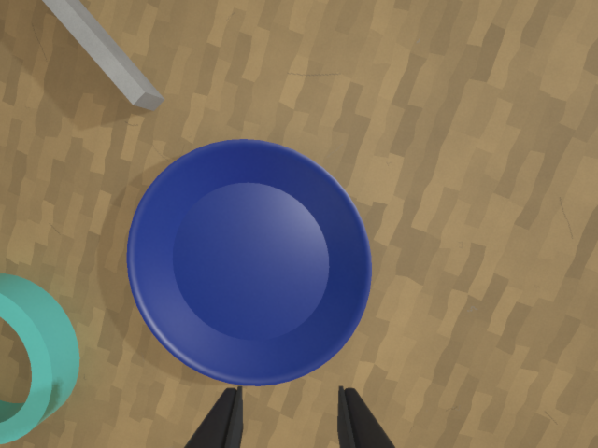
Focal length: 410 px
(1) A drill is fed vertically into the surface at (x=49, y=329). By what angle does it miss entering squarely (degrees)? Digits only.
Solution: 90
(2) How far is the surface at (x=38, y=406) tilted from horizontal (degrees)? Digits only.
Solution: 0
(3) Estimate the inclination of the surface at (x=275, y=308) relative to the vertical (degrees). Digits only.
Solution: 90
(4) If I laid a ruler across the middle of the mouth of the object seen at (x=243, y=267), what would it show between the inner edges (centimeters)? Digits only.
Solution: 13
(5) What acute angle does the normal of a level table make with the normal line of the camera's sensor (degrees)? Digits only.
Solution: 11
